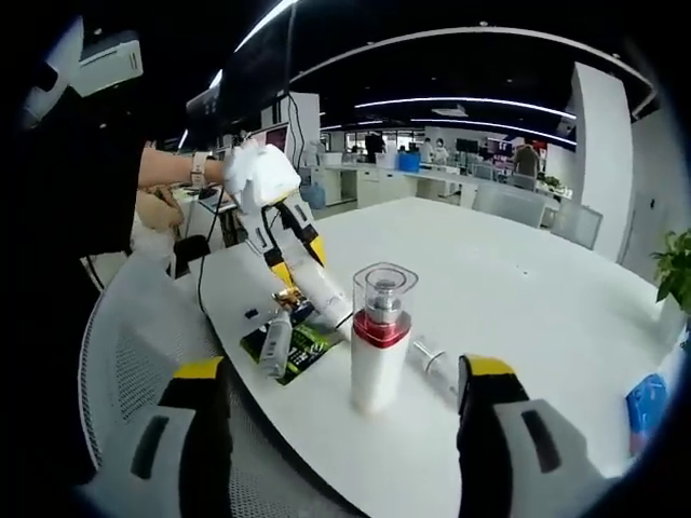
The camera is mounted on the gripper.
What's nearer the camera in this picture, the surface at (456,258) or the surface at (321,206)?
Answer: the surface at (456,258)
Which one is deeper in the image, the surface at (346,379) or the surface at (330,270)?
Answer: the surface at (330,270)
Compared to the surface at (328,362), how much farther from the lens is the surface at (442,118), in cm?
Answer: about 438.3 centimeters
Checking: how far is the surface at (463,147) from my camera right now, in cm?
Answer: about 440.1 centimeters
